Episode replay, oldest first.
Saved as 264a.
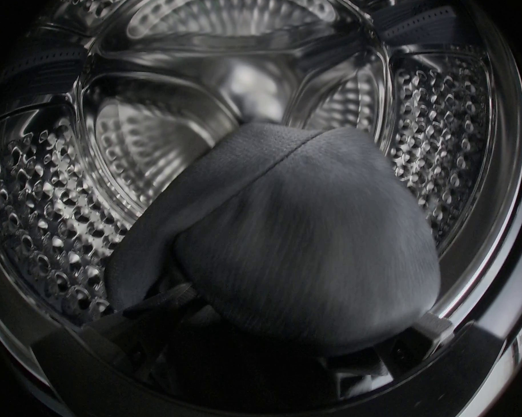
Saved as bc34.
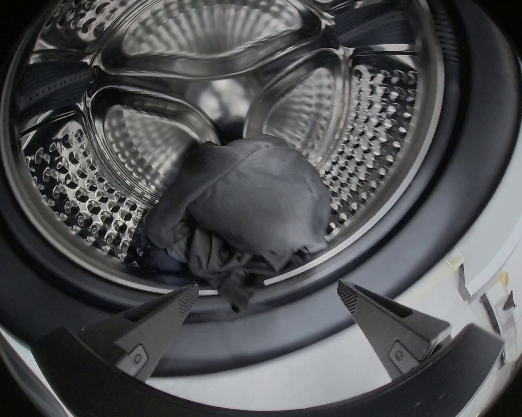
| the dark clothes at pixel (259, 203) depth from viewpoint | 125 mm |
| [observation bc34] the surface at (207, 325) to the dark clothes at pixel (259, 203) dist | 114 mm |
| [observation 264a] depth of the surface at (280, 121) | 149 mm |
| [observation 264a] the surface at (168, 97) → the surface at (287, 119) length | 138 mm |
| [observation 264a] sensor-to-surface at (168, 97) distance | 124 mm |
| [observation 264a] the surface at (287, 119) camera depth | 150 mm |
